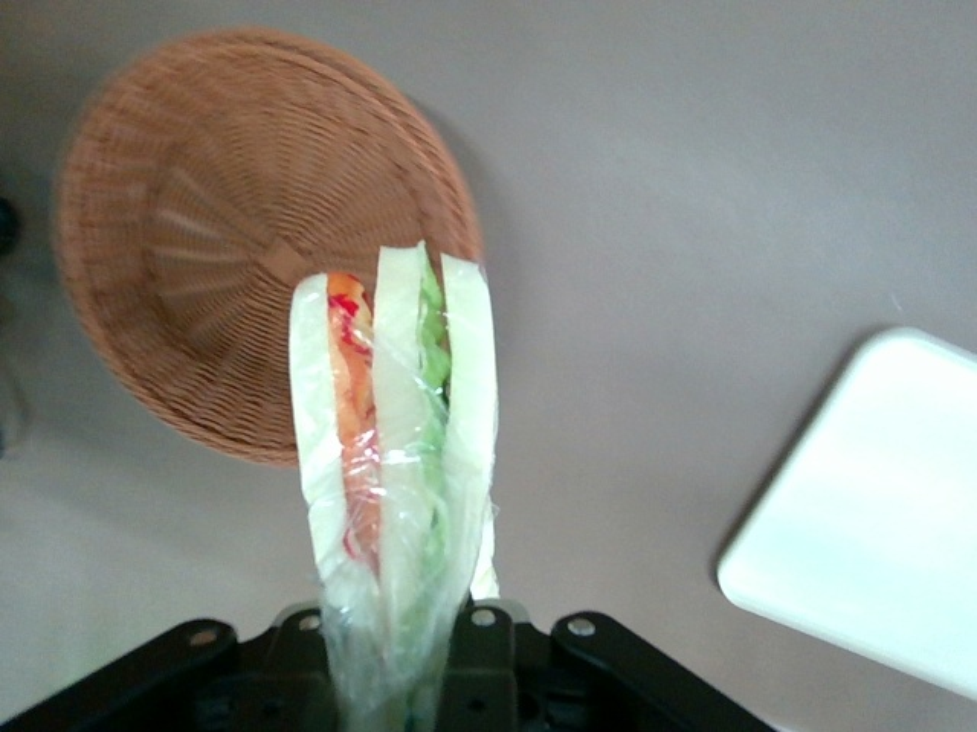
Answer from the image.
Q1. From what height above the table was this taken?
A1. ~445 millimeters

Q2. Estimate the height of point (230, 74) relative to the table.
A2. ~34 millimeters

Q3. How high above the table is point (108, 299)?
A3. ~39 millimeters

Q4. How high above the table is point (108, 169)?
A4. ~39 millimeters

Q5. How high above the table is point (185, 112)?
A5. ~23 millimeters

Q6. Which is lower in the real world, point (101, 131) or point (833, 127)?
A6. point (833, 127)

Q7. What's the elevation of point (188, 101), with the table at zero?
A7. ~27 millimeters

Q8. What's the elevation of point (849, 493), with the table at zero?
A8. ~0 millimeters

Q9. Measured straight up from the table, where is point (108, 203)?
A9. ~34 millimeters

